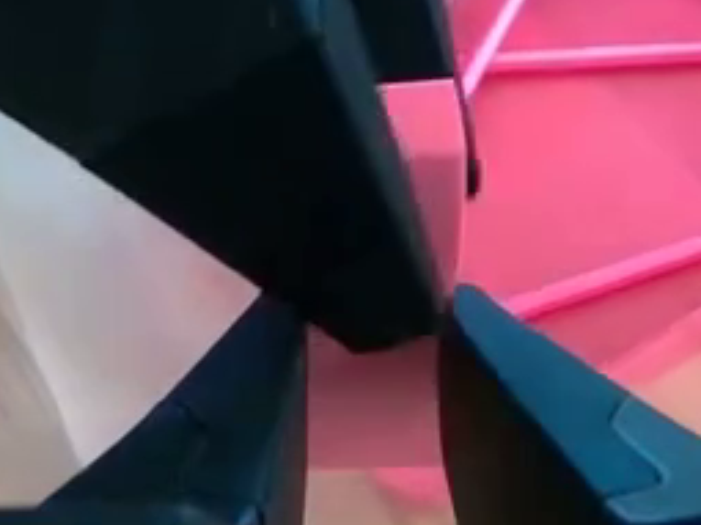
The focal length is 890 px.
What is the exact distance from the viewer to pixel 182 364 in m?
0.29

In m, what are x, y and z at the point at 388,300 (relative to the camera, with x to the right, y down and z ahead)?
(0.004, 0.004, 0.093)

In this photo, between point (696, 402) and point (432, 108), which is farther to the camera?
point (696, 402)

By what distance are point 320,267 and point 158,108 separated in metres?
0.02

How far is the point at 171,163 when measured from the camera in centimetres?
7.9

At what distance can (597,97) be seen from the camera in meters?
0.34

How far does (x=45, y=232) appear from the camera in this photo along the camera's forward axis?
0.31 meters

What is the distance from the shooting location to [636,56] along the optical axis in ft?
1.10

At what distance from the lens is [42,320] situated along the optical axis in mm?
294

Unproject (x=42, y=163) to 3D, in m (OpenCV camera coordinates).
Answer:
(-0.116, -0.037, 0.326)

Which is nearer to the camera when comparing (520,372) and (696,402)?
(520,372)

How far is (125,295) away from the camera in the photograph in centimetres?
29.9

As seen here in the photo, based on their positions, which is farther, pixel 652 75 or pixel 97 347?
pixel 652 75

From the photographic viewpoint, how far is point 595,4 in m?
0.36

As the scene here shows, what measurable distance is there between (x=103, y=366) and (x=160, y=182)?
0.22m

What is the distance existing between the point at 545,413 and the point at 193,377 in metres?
0.03

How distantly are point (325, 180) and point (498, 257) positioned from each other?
0.23 meters

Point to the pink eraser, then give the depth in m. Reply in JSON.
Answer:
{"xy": [366, 402], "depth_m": 0.105}
